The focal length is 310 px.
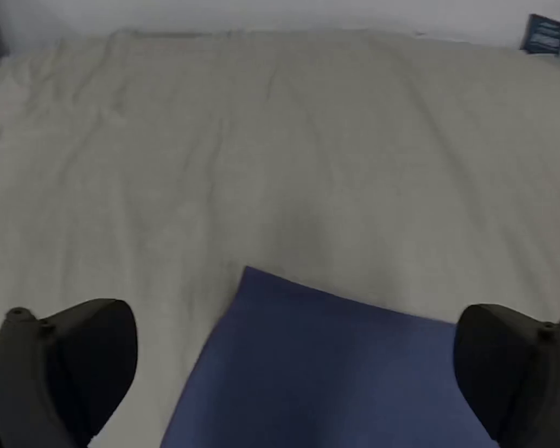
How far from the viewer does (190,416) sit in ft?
0.58

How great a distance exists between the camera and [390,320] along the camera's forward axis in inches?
8.29

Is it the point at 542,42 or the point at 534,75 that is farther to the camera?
the point at 542,42

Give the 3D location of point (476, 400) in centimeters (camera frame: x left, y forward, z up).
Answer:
(-5.3, 6.9, -5.4)

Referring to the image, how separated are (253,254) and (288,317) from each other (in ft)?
0.20

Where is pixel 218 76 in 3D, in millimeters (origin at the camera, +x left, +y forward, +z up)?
(100, 440, 228)

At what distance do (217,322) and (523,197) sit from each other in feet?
1.07

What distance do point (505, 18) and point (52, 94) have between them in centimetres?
113.0

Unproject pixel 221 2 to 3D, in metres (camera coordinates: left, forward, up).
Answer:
(0.164, 0.650, 0.565)

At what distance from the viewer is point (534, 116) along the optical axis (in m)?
0.36

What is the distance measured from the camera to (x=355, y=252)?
249 mm

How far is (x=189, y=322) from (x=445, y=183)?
271 mm

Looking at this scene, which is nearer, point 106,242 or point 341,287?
point 341,287

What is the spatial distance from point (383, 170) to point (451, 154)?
0.10 meters

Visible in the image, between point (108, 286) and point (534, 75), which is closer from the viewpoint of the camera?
point (108, 286)

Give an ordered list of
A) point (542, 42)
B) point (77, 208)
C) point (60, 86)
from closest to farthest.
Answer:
point (77, 208), point (60, 86), point (542, 42)

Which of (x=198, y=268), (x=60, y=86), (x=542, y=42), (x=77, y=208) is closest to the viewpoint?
(x=198, y=268)

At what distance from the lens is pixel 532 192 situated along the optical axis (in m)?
0.27

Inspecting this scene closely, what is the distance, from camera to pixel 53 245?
0.818 ft

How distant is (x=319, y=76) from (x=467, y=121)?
0.23 metres

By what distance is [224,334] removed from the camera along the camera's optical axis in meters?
0.21

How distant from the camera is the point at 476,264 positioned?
9.13 inches

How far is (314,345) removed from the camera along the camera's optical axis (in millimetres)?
204
